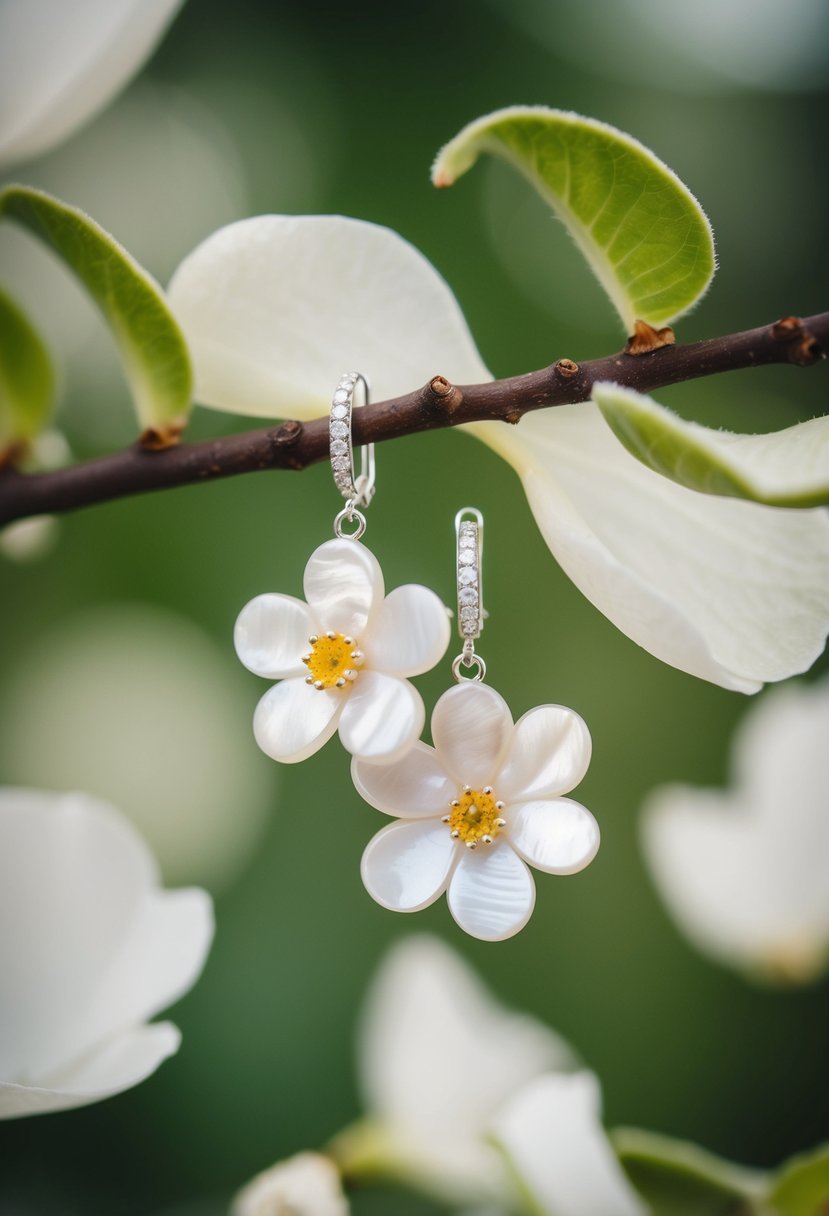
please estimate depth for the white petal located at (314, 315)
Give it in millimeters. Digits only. 143
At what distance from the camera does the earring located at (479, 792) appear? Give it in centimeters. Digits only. 13.2
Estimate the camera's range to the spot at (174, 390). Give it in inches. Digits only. 5.6
